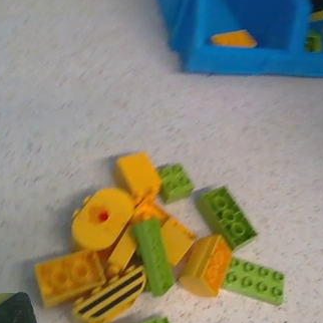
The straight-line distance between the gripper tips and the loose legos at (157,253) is ten inches.
